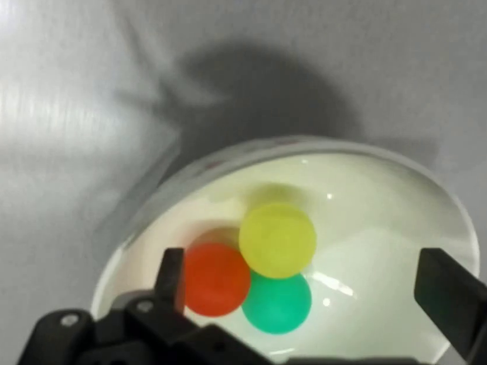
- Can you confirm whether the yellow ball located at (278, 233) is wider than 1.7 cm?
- yep
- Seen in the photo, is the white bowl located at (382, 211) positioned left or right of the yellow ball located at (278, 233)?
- right
